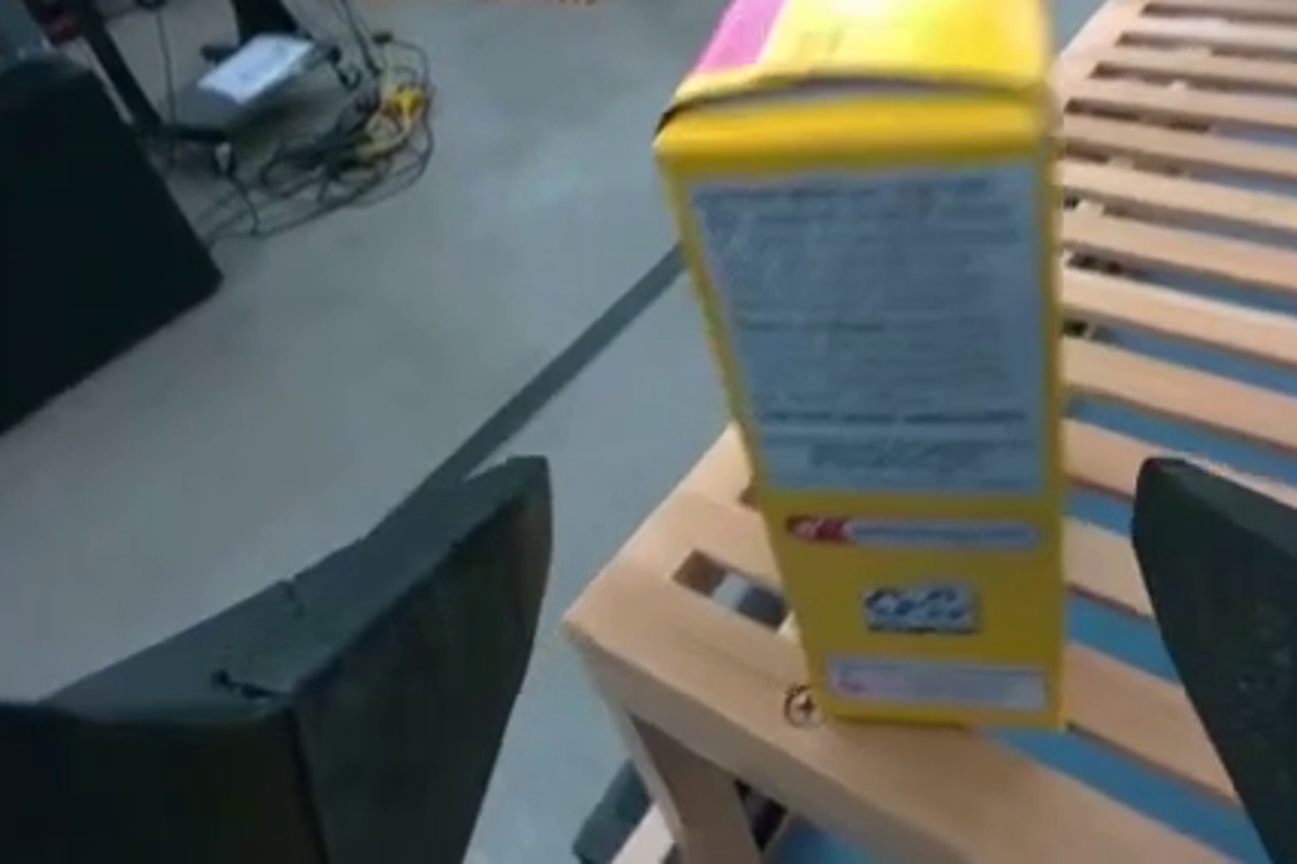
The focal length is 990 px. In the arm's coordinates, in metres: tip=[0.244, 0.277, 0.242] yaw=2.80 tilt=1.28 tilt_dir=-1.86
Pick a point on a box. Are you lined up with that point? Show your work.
Box: pixel (886, 289)
Spot straight below the gripper: (922, 851)
Offset right in the picture ~ 0.008 m (as if seen from straight overhead; perspective puts the point's pixel left of the landing spot)
Offset up in the picture ~ 0.018 m
Picture right, in the arm's axes = (cos(yaw), sin(yaw)) = (cos(2.80), sin(2.80)) = (-0.942, 0.335)
Picture up, in the arm's axes = (-sin(yaw), cos(yaw)) = (-0.335, -0.942)
Move = offset right * picture right + offset up * picture up = 0.008 * (-0.942, 0.335) + 0.018 * (-0.335, -0.942) = (-0.014, -0.014) m
New position = tip + move = (0.244, 0.277) + (-0.014, -0.014) = (0.230, 0.263) m
Length of the move = sqrt((-0.014)**2 + (-0.014)**2) = 0.01980 m
Lined up (within 0.02 m)? 0.01980 < 0.02, so yes
